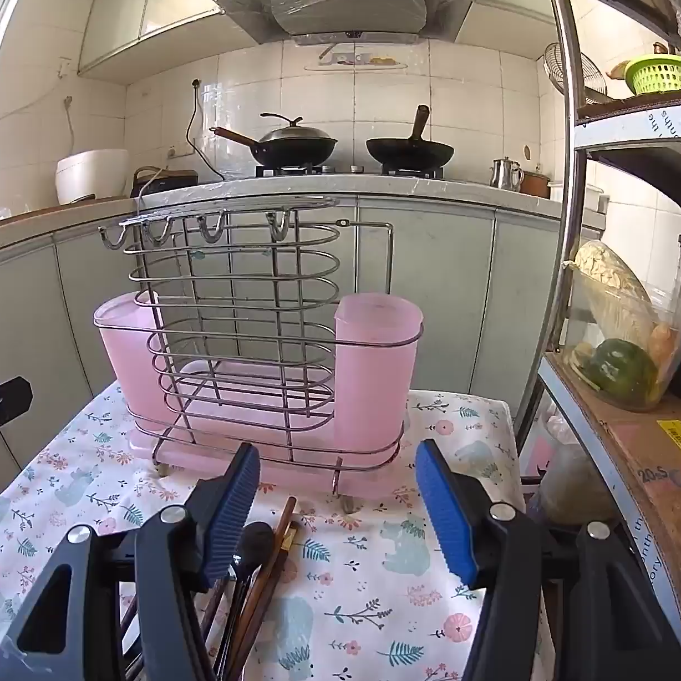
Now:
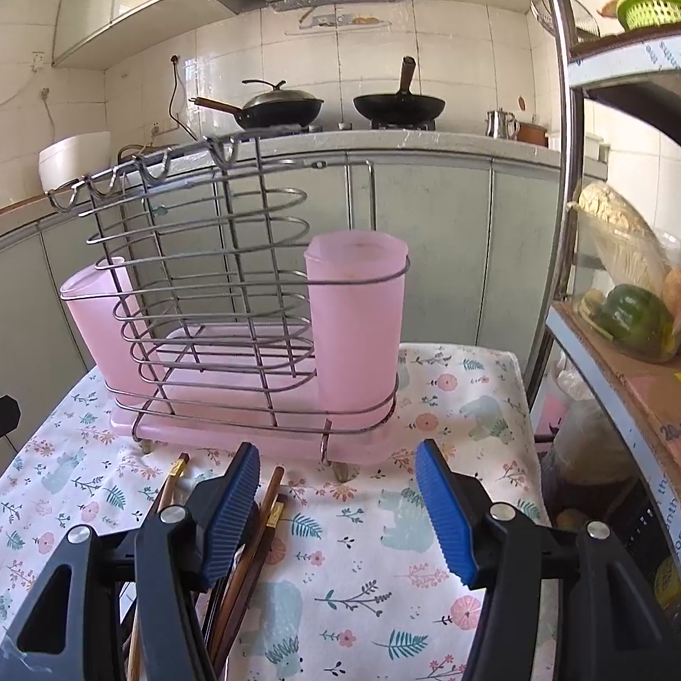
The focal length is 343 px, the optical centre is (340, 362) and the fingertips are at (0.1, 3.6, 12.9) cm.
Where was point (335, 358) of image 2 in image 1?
[352, 405]
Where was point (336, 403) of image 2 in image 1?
[350, 444]
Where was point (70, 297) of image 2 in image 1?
[104, 325]
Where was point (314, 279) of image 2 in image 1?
[342, 340]
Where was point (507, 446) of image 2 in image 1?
[496, 486]
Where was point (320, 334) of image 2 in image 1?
[342, 383]
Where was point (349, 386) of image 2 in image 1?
[361, 429]
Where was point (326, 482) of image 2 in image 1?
[334, 513]
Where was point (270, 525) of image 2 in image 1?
[284, 548]
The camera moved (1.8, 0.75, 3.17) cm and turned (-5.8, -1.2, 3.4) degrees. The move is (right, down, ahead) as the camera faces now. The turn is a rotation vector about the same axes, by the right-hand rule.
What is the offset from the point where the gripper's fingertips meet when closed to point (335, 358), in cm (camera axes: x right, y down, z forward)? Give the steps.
Same point in image 1: (352, 405)
Lens distortion: small
With the camera's turn undone = (352, 405) rotated by (5.8, 1.2, -3.4) degrees = (361, 369)
Disparity in x = 361 - 335 = 26 px
Pixels from centre = 361 - 340 = 21 px
Depth = (focal length * move right - pixels from centre * move ahead) / disparity = (343 * 1.8 - 21 * 3.17) / 26 = (617.4 - 66.57) / 26 = 550.83 / 26 = 21.2 cm
Right of the camera = (x - centre x) * depth / focal length = (335 - 340) * 21.2 / 343 = -0.3 cm
Down from the camera = (y - centre y) * depth / focal length = (358 - 362) * 21.2 / 343 = -0.2 cm
Offset = (right, down, depth) - fingertips = (-0.3, -0.2, 21.2) - (0.1, 3.6, 12.9) = (-0.4, -3.8, 8.3) cm
Is that point where the fingertips would close? no
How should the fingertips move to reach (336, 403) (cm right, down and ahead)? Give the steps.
Same point in image 1: (350, 444)
Lens distortion: small
With the camera's turn undone = (350, 444) rotated by (5.8, 1.2, -3.4) degrees = (361, 407)
Disparity in x = 361 - 336 = 25 px
Pixels from centre = 361 - 340 = 21 px
Depth = (focal length * move right - pixels from centre * move ahead) / disparity = (343 * 1.8 - 21 * 3.17) / 25 = (617.4 - 66.57) / 25 = 550.83 / 25 = 22.0 cm
Right of the camera = (x - centre x) * depth / focal length = (336 - 340) * 22.0 / 343 = -0.3 cm
Down from the camera = (y - centre y) * depth / focal length = (403 - 362) * 22.0 / 343 = 2.6 cm
Offset = (right, down, depth) - fingertips = (-0.3, 2.6, 22.0) - (0.1, 3.6, 12.9) = (-0.4, -1.0, 9.1) cm
Is that point where the fingertips would close? no
